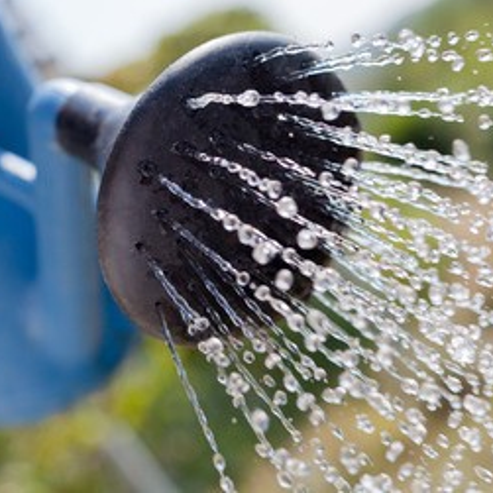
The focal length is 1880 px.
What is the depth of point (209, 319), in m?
0.524
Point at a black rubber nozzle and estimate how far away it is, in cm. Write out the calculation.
Location: (189, 187)
Edges: (146, 328), (268, 34)
Span in the image = sqrt((268 - 146)^2 + (328 - 34)^2) = 318 px
True span: about 8.8 cm
Depth = focal length * true span / span in the image = 1880 * 8.8 / 318 = 52.0 cm
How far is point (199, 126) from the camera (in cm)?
51.7
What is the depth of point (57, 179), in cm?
58.5
